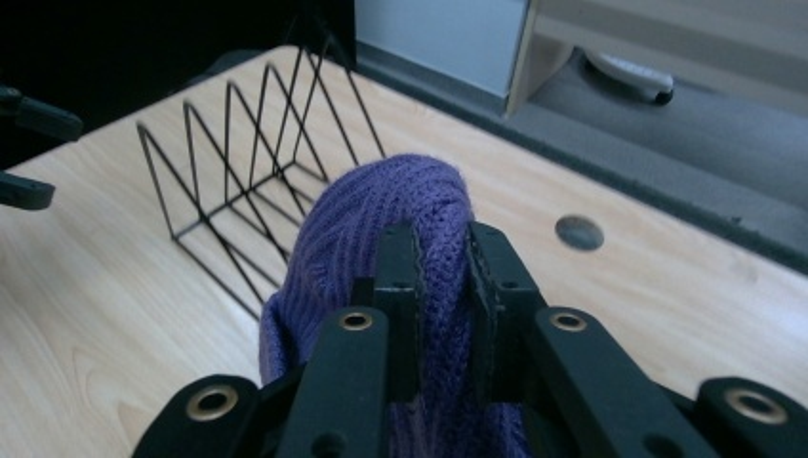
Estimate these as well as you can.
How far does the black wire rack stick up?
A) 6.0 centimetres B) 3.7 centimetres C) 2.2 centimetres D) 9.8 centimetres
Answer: D) 9.8 centimetres
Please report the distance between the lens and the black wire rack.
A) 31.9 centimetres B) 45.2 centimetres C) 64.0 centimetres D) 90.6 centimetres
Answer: B) 45.2 centimetres
